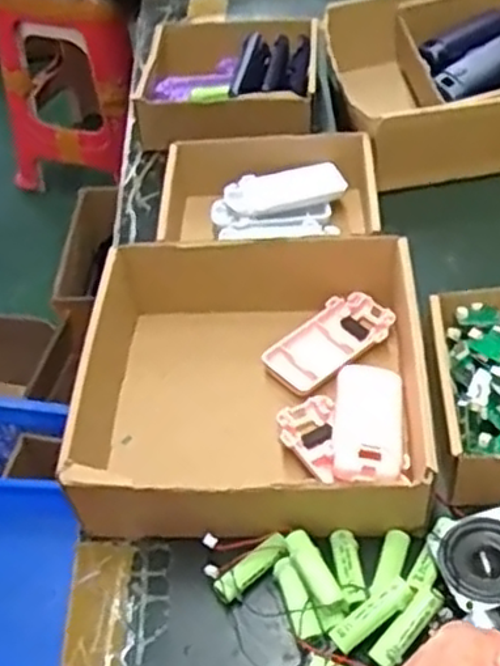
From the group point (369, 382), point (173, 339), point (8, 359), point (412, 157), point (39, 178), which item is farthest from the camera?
point (39, 178)

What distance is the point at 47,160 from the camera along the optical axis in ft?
5.91

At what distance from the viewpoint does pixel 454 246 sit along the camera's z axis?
0.64 meters

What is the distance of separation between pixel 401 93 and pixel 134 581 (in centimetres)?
54.8

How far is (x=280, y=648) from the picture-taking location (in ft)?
1.43

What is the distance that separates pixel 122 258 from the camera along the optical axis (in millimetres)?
585

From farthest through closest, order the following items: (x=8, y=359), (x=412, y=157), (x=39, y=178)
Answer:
(x=39, y=178) → (x=8, y=359) → (x=412, y=157)

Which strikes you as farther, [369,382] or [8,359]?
[8,359]

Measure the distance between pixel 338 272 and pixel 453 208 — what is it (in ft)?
0.47

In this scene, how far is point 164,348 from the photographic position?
1.960 feet

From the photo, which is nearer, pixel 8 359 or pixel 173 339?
pixel 173 339

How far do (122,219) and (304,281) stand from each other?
0.622 feet

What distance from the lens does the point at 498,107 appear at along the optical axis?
65.7cm

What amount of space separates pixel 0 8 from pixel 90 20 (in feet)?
0.56

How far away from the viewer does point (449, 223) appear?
0.66 metres

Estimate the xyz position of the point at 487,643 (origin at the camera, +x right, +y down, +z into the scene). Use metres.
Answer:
(0.087, 0.114, 0.291)

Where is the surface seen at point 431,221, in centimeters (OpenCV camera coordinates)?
(14.5, -8.8, 65.8)

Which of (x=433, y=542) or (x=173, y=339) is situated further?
(x=173, y=339)

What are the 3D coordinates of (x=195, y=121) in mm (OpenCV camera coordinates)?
(-48, -187, 741)

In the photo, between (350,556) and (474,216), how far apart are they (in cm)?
33.0

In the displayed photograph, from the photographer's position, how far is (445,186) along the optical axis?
68.8cm

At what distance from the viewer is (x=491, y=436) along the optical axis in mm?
496
